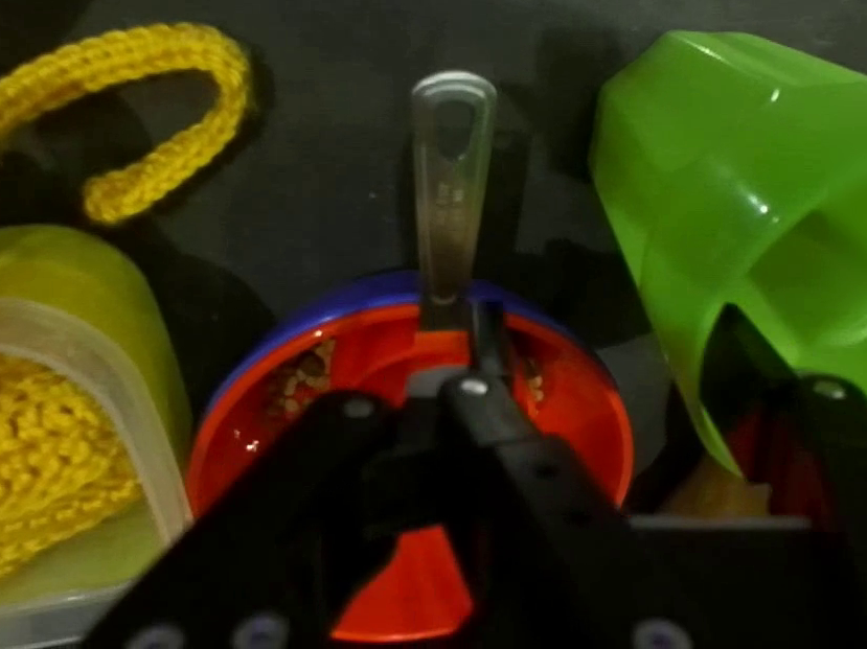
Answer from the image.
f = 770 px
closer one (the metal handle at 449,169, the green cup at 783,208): The green cup.
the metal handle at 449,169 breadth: 1.7 centimeters.
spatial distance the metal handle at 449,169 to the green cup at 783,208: 7.9 centimeters.
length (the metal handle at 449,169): 6.0 centimeters.
